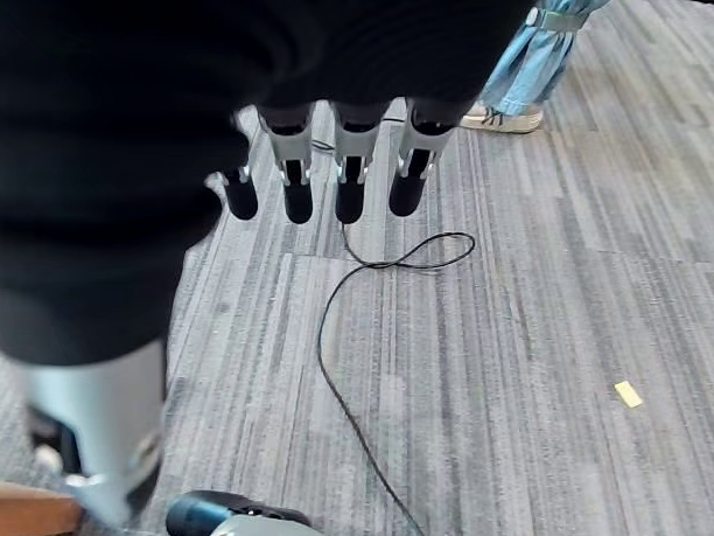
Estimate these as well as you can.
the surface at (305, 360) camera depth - 64.3 cm.
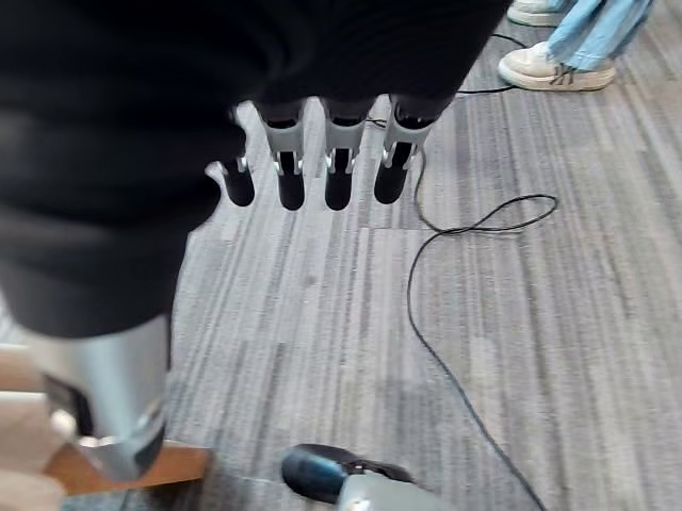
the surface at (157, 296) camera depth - 8.3 cm.
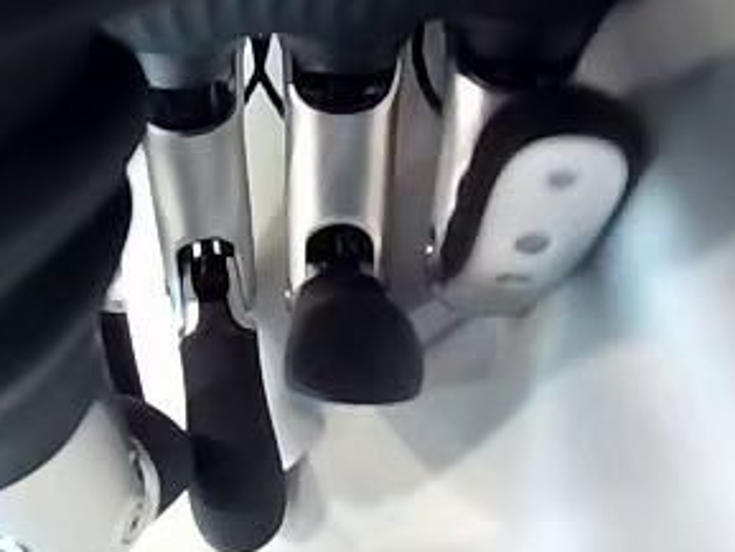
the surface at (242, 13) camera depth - 9.7 cm.
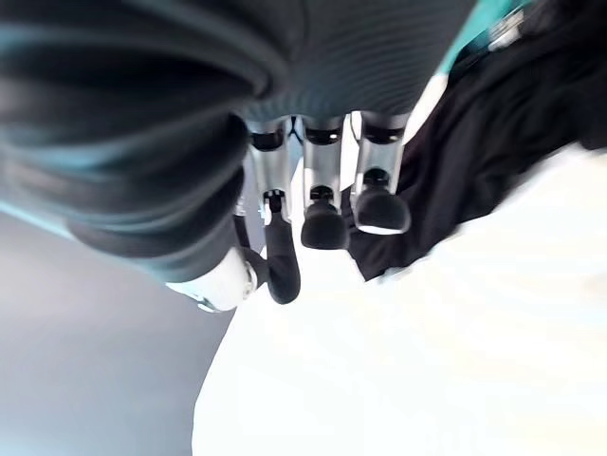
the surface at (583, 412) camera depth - 18.2 cm.
